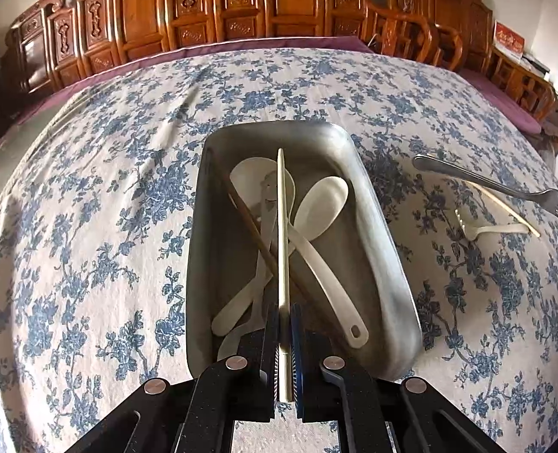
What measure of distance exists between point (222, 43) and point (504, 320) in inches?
48.15

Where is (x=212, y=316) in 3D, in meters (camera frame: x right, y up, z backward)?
(-0.045, -0.060, -0.166)

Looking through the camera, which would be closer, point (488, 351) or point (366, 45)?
point (488, 351)

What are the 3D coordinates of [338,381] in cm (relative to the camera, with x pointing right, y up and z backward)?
(1.7, -4.4, -6.4)

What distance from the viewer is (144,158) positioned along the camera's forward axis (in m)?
0.275

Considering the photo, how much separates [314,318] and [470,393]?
14.4 cm

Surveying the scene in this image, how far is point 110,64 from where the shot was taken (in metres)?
0.915

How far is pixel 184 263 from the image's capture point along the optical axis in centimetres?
20.0

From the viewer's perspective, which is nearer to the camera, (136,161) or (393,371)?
(393,371)

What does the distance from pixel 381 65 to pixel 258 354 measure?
615 millimetres

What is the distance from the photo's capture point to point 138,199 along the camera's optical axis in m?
0.240

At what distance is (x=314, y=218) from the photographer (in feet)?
0.685

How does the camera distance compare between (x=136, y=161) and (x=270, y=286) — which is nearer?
(x=270, y=286)

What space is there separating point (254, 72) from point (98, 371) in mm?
483

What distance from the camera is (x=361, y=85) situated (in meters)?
0.394

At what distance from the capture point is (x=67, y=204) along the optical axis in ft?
0.799

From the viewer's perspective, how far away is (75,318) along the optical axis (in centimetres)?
16.7
